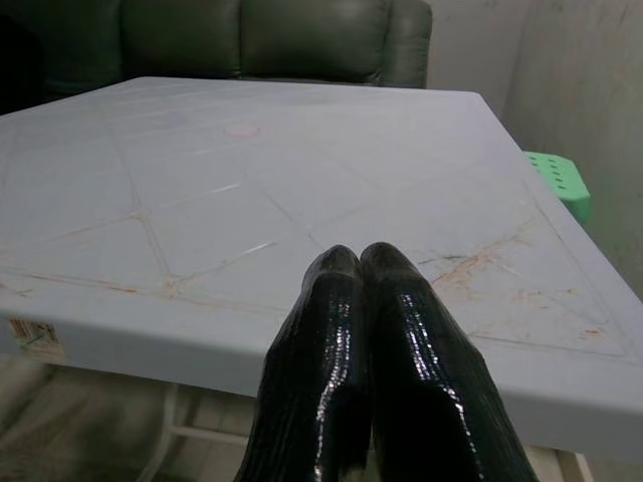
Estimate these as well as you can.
Input: the depth at the spot at pixel <57, 465>, in centimetres? Just the number.
Output: 86
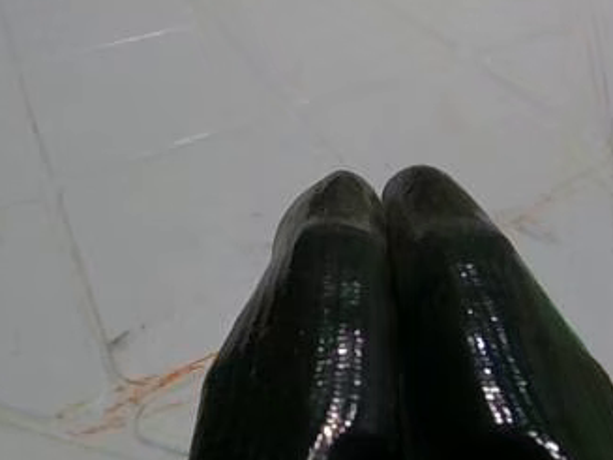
Input: the depth at the spot at pixel <74, 55>, in centimetres? Just the number.
Output: 38
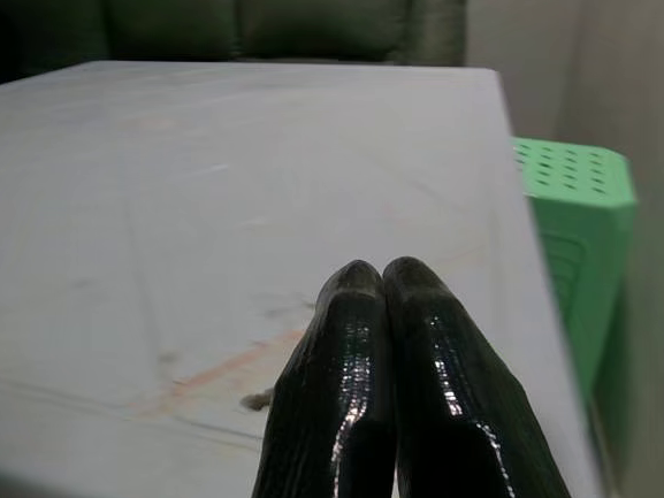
Input: the depth at the spot at pixel <503, 388>, in centimetres? Just the number.
Output: 6
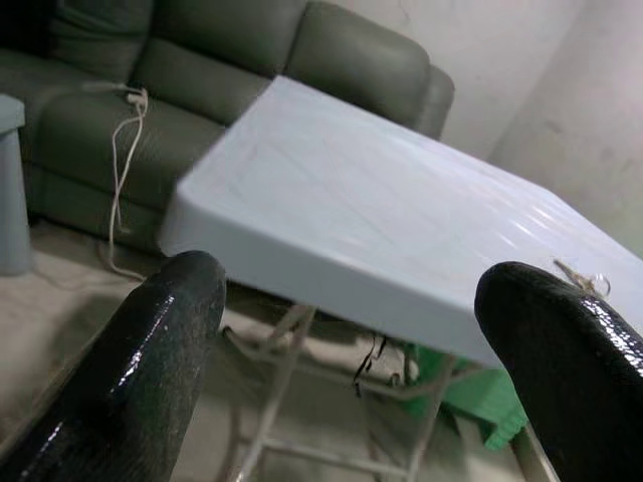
Input: the depth at the spot at pixel <385, 462>, in centimetres? Just the number.
Output: 97
